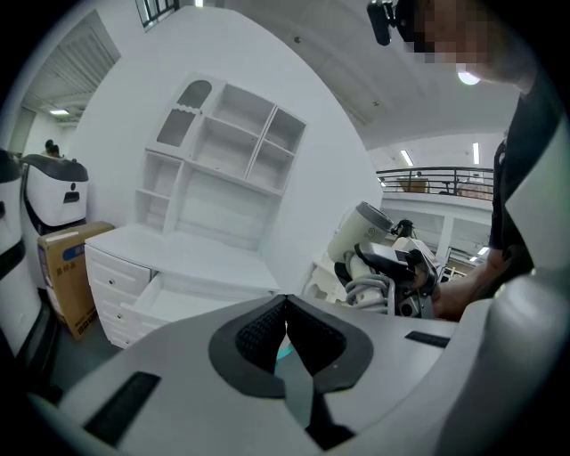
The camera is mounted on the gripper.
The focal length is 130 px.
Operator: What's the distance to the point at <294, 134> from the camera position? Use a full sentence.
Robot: The point at <294, 134> sits 107.9 centimetres from the camera.
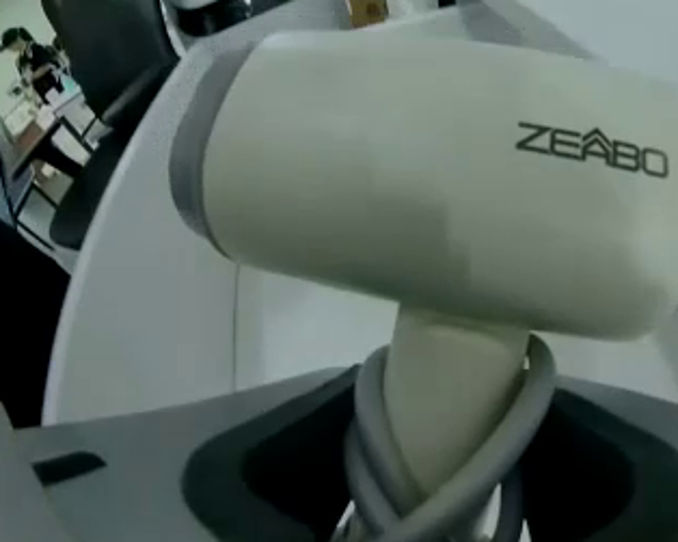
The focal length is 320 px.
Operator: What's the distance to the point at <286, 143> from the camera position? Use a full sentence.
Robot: The point at <286, 143> sits 6.9 centimetres from the camera.
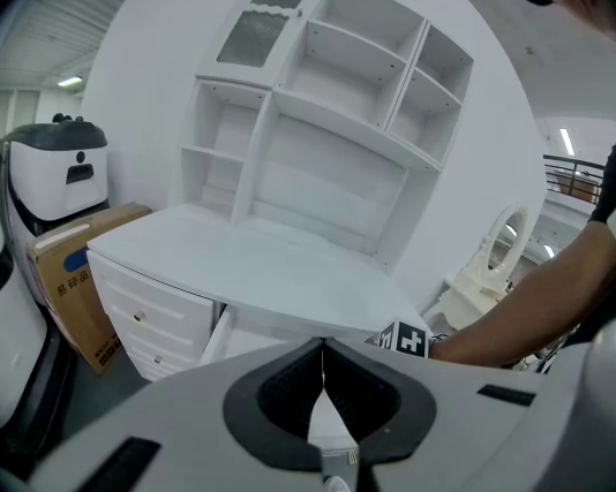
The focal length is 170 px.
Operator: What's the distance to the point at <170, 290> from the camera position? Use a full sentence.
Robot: The point at <170, 290> sits 30.9 centimetres from the camera.
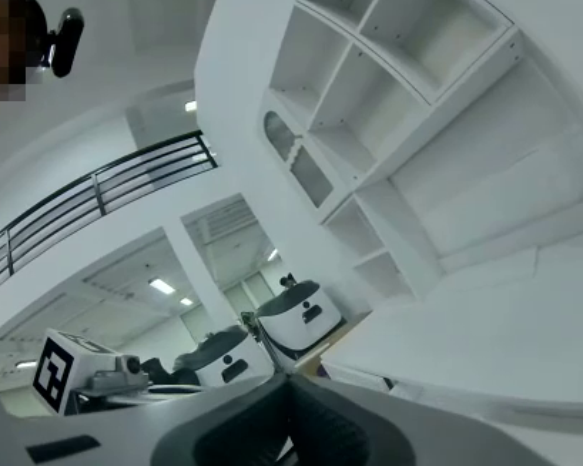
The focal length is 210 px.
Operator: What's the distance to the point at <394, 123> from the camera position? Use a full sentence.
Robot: The point at <394, 123> sits 79.6 centimetres from the camera.
